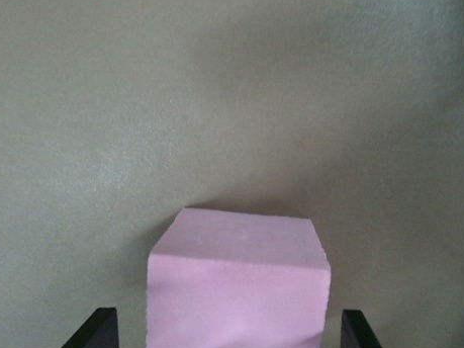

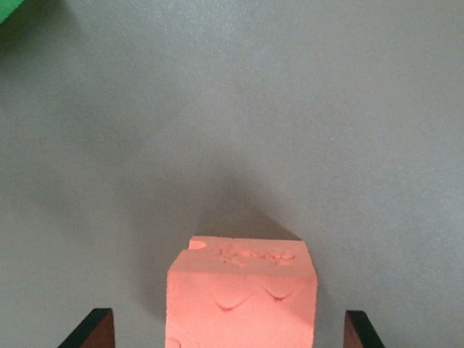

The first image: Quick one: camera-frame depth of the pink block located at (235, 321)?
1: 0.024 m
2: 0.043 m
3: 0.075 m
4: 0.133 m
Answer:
4: 0.133 m
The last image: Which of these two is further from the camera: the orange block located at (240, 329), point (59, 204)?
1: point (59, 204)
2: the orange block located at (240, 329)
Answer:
1: point (59, 204)
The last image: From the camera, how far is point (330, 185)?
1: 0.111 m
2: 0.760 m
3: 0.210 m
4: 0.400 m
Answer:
3: 0.210 m
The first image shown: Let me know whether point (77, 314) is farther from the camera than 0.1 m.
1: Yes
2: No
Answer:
1: Yes
